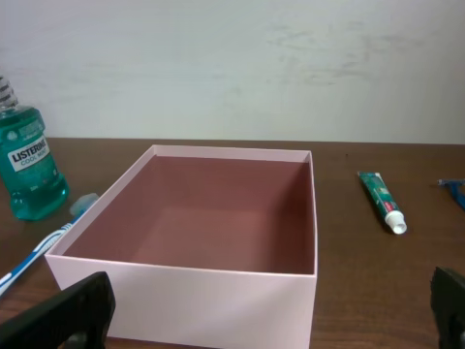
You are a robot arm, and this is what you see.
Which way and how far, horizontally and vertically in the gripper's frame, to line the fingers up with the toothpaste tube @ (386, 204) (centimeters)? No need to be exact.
15 centimeters right, then 13 centimeters down

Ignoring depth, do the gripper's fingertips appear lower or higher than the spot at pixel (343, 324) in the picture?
Higher

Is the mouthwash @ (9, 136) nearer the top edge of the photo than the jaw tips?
Yes

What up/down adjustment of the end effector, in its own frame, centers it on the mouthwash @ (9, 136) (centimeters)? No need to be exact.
4 centimeters down

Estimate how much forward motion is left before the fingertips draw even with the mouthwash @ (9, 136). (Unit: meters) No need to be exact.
~0.27 meters

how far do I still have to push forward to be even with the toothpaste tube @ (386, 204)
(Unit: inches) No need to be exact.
~11 inches

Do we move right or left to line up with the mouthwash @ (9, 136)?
Left

